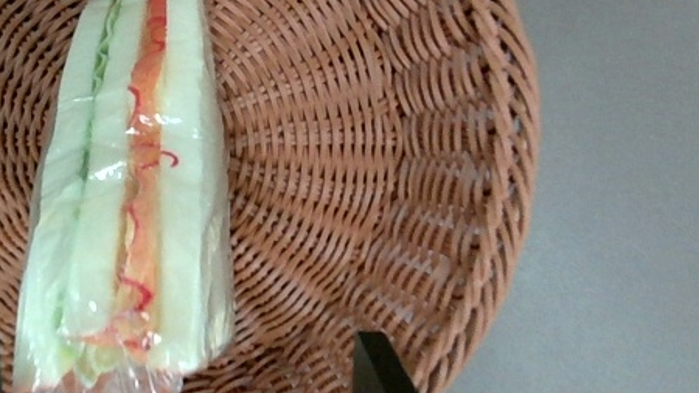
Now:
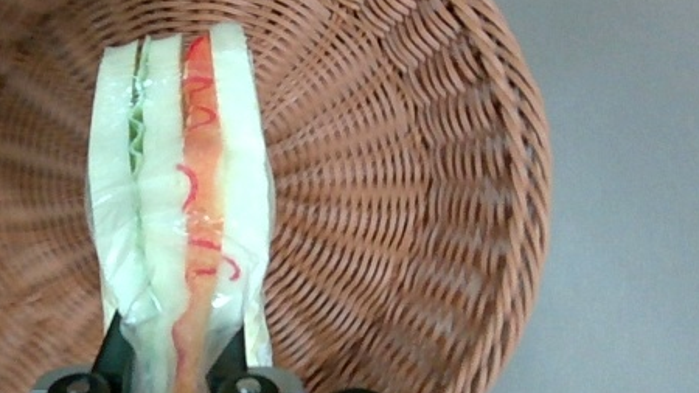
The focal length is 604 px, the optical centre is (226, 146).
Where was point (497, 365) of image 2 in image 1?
[460, 360]
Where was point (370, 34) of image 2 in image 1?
out of view
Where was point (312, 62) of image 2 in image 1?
[282, 10]
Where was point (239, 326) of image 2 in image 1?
moved
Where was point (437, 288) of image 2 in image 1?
[400, 272]
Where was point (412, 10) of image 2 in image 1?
out of view
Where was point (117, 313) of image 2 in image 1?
moved
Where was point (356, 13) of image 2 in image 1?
out of view
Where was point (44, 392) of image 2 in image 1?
on the gripper
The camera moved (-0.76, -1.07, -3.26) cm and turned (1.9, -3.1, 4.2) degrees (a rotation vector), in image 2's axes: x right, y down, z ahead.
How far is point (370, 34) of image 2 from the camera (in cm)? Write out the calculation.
Match in image 1: out of view, so can't triangulate
Depth by eye ≈ 27.6 cm
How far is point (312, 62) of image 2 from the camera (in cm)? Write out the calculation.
Match in image 1: (282, 10)
Lens distortion: small
Corrected for the turn = (282, 10) rotated by (-1.9, 3.1, -4.2) degrees = (305, 25)
Shift in y = 25 - 62 = -37 px
Pixels from centre = 25 - 146 = -121 px
Depth = (focal length * move down - pixels from centre * move ahead) / shift = (604 * (-1.07) - (-121) * (-3.26)) / (-37) = (-646.28 - 394.46) / (-37) = -1040.74 / (-37) = 28.1 cm
